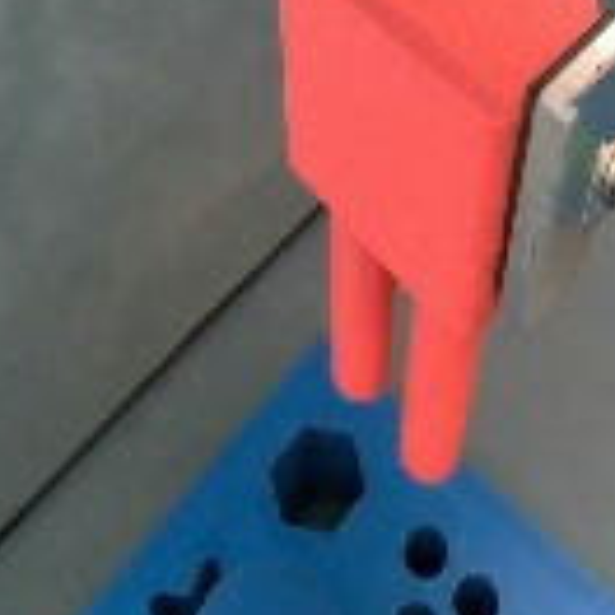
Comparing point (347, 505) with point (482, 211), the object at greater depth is point (347, 505).
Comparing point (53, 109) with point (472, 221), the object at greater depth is point (53, 109).
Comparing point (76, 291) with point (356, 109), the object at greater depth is point (76, 291).
